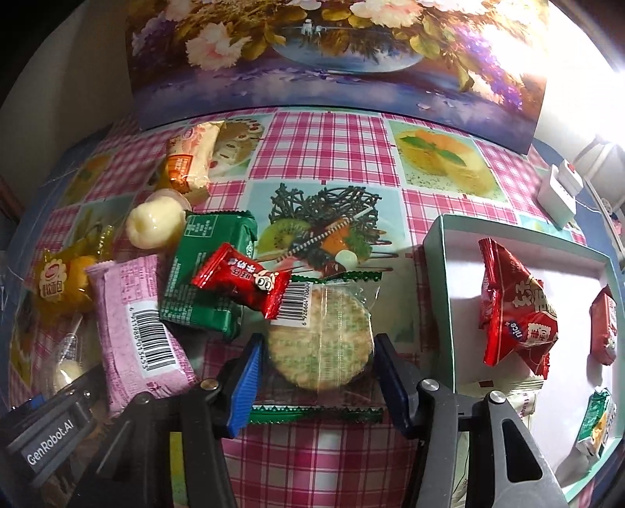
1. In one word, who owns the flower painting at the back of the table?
Unknown
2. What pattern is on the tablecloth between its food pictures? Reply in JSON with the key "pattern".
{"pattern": "checked"}
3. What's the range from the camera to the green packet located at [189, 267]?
around 11.6cm
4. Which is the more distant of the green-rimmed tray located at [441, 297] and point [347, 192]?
point [347, 192]
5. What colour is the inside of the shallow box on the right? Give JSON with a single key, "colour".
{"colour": "white"}
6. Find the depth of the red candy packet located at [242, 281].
around 10.6cm
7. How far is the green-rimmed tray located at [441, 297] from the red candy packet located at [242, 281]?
around 9.8cm
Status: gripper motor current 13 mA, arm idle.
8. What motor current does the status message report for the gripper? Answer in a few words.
13 mA
